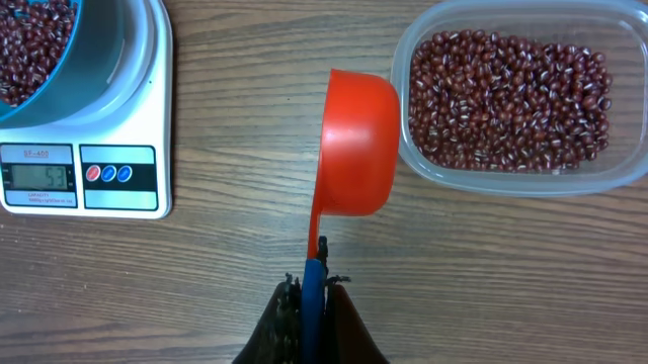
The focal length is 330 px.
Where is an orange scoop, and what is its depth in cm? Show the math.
Pixel: (360, 122)
Endpoints: (319, 163), (393, 173)
Size in pixels = sqrt((393 - 319)^2 + (173 - 163)^2) = 75 px
Actual size: about 2.7 cm
Distance from the camera = focal length * actual size / size in pixels = 330 * 2.7 / 75 = 11.9 cm
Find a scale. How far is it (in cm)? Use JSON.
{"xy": [86, 162], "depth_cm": 27.5}
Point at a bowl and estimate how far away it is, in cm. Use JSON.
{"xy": [599, 24], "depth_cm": 20.5}
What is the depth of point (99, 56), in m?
0.214
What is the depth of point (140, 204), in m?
0.276
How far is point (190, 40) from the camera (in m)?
0.288
